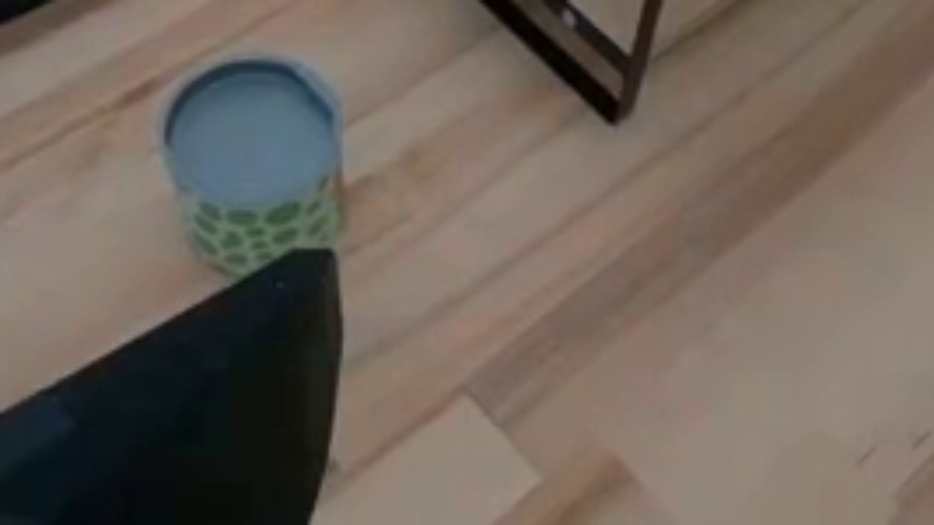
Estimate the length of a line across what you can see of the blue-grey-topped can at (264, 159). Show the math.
True span ≈ 5.9 cm
Edges: (174, 184), (340, 139)
Span in pixels = √((340 − 174)² + (184 − 139)²) = 172 px
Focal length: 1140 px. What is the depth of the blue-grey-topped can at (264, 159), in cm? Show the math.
Distance from the camera = focal length × true span ÷ span in pixels = 1140 × 5.9 ÷ 172 = 39.1 cm
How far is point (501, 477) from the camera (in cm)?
40.2
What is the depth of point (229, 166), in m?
0.40
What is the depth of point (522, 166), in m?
0.48
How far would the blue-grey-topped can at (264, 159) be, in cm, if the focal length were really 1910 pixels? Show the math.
Distance from the camera = focal length × true span ÷ span in pixels = 1910 × 5.9 ÷ 172 = 65.5 cm
